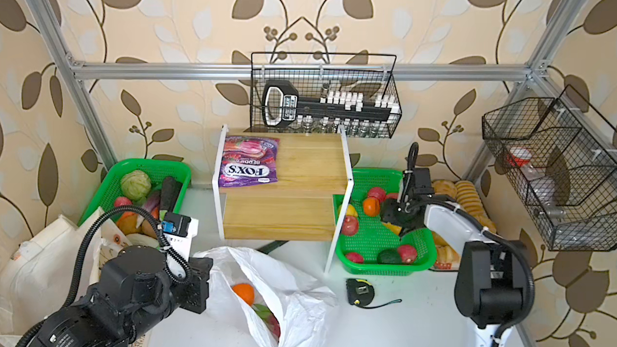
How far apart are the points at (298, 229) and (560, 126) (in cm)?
63.9
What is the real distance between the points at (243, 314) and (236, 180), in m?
0.28
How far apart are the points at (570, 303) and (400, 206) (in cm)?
46.5
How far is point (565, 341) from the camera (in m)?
0.84
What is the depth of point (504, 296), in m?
0.57
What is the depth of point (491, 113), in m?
0.85
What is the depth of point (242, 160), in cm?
78.6
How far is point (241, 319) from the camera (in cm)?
71.5
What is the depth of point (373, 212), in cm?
109.9
